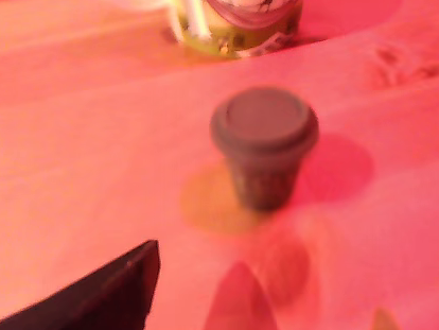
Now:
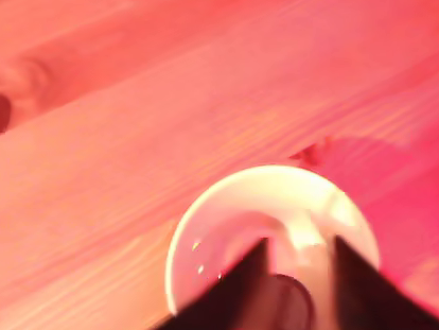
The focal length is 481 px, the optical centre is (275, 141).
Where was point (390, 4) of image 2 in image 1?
out of view
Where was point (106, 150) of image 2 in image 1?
out of view
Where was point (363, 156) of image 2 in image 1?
out of view
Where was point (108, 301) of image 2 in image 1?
[81, 11]
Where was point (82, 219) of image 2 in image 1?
out of view
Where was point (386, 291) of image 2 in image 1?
on the gripper
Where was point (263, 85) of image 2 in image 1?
out of view
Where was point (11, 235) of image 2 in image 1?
out of view
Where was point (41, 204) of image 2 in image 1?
out of view
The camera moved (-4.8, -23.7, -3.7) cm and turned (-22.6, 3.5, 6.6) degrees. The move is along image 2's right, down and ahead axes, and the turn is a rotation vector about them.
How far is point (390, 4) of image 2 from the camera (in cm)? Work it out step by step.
Same point in image 1: out of view, so can't triangulate
Estimated depth ~ 31.9 cm
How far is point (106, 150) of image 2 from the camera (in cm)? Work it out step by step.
Same point in image 1: out of view, so can't triangulate
Estimated depth ~ 27.9 cm
